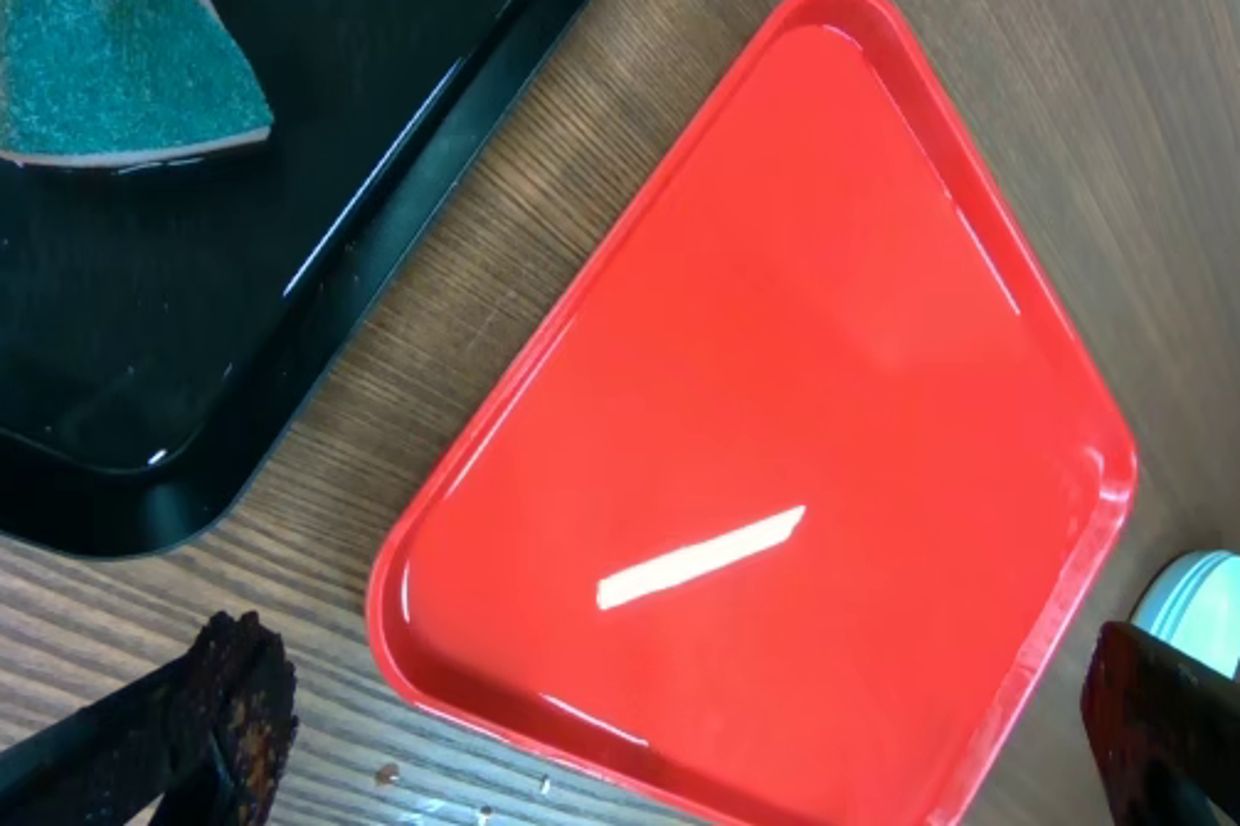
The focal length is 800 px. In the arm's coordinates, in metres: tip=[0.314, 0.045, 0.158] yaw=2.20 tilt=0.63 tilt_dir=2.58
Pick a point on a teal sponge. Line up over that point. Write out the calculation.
Teal sponge: at (109, 50)
Spot straight below the gripper: (353, 381)
Offset right in the picture ≈ -0.049 m
Offset up in the picture ≈ 0.083 m
Picture right, in the arm's axes = (cos(yaw), sin(yaw)) = (cos(2.20), sin(2.20)) = (-0.589, 0.808)
Picture up, in the arm's axes = (-sin(yaw), cos(yaw)) = (-0.808, -0.589)
Move = offset right × picture right + offset up × picture up = -0.049 × (-0.589, 0.808) + 0.083 × (-0.808, -0.589) = (-0.038, -0.088) m
Target = tip + move = (0.314, 0.045) + (-0.038, -0.088) = (0.276, -0.043) m
Length of the move = √((-0.038)² + (-0.088)²) = 0.096 m
Already lined up (within 0.02 m)? 0.096 ≥ 0.02, so no
